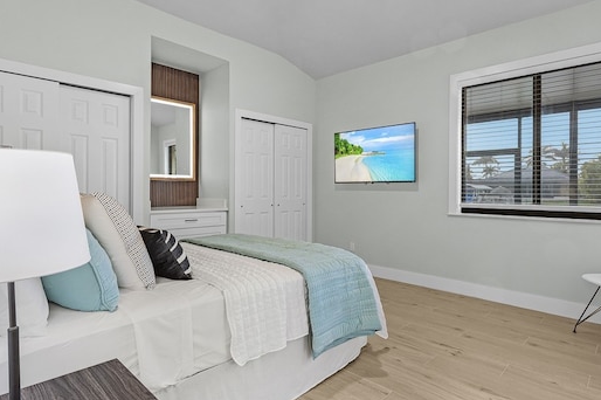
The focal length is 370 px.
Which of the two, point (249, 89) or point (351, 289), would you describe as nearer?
point (351, 289)

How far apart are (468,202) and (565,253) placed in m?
0.97

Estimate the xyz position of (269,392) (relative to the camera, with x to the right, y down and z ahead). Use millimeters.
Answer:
(-149, 941, 1803)

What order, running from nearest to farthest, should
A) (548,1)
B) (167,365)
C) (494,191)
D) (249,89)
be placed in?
(167,365), (548,1), (494,191), (249,89)

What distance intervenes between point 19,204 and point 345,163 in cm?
415

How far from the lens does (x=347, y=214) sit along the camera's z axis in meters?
4.82

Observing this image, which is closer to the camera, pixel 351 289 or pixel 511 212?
pixel 351 289

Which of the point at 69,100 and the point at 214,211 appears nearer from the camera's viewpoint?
the point at 69,100

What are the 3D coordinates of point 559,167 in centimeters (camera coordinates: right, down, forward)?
(231, -29, 320)

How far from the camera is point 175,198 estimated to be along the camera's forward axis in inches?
177

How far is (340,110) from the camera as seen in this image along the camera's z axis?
4.86 metres

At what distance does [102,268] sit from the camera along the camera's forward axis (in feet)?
4.69

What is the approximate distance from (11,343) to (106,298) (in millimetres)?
598

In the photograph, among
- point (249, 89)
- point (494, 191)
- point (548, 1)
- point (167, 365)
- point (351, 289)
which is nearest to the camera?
point (167, 365)

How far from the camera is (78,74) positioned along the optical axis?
3148 millimetres

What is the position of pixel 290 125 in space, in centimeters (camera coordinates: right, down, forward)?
(-12, -98, 486)

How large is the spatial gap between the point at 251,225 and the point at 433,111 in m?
2.44

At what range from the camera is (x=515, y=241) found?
341 centimetres

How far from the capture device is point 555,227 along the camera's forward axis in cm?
316

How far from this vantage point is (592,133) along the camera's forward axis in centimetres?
302

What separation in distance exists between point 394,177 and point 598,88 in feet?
6.49

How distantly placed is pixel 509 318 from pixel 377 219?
183 centimetres

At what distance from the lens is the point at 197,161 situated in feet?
15.1
